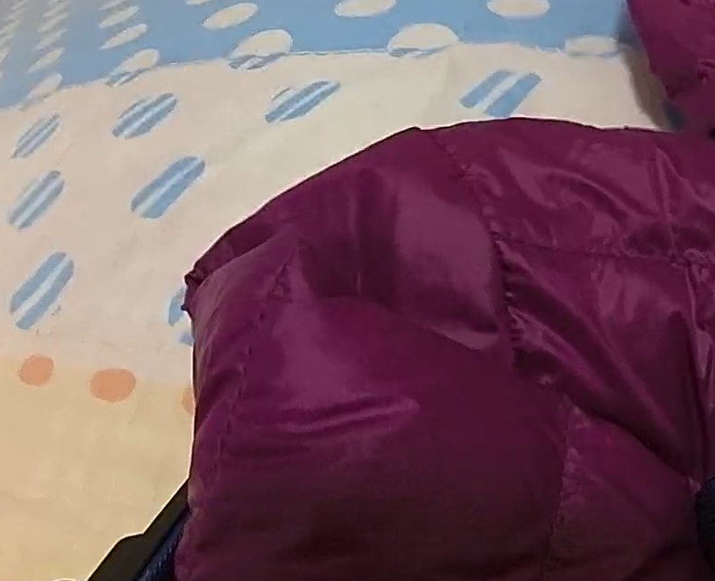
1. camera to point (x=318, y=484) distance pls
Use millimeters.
approx. 69 mm
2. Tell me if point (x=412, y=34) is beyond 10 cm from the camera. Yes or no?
yes
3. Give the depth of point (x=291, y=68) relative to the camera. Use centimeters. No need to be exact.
approx. 22 cm
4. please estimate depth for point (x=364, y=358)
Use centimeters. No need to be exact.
approx. 8 cm
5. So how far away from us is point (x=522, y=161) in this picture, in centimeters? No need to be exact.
approx. 10 cm
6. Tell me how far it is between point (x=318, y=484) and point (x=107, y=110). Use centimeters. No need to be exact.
approx. 23 cm
